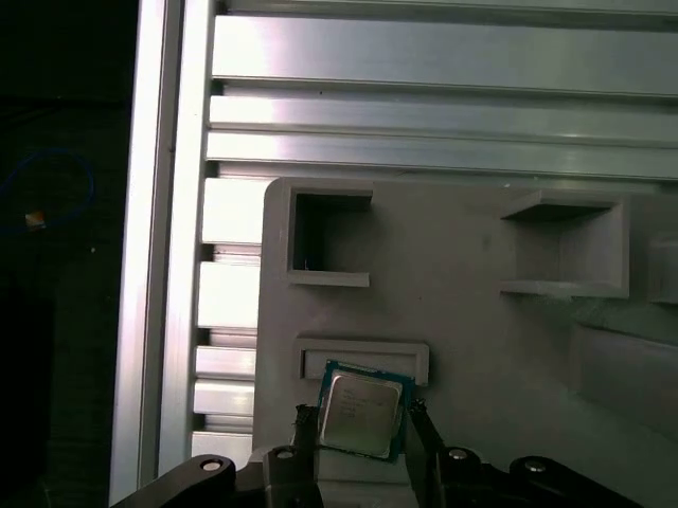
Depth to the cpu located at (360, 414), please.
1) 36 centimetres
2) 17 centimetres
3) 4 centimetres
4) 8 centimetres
2)

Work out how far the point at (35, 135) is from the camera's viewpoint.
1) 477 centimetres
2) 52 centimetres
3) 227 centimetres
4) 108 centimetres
4)

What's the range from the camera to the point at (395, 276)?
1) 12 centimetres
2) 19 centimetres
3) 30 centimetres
2)

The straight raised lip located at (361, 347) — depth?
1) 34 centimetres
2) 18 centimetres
2)

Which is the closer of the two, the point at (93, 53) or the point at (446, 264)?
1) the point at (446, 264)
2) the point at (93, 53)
1)

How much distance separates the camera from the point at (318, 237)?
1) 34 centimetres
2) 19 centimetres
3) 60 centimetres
2)

